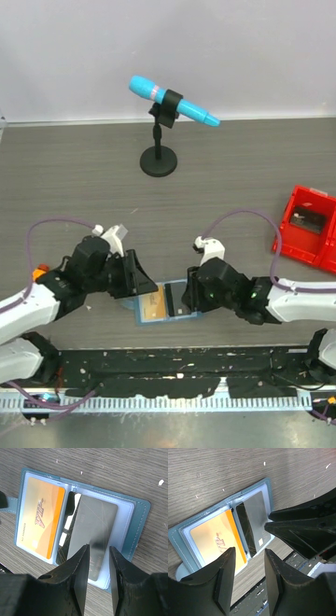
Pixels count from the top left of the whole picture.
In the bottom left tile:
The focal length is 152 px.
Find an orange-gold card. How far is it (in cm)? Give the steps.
Location: (41, 521)
Edge pixels: (31, 550), (46, 482)
Span in the image = sqrt((46 - 31)^2 + (550 - 482)^2) = 70 px
True span: about 8.6 cm
Distance from the camera = focal length * true span / span in the image = 152 * 8.6 / 70 = 18.7 cm
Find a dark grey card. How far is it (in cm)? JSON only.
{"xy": [95, 521], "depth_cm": 15.1}
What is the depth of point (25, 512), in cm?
18.7
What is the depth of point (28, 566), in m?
0.21
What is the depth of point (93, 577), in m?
0.16
